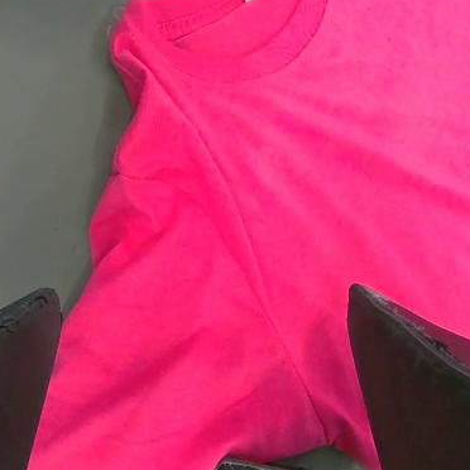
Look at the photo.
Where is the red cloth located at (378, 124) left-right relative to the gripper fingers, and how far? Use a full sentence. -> Measured sideways from the fingers, the position of the red cloth is 4.8 in to the right.
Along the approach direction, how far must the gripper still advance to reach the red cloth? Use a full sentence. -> In the pointing direction, the distance still to close between the jaws and the red cloth is 7.9 in.
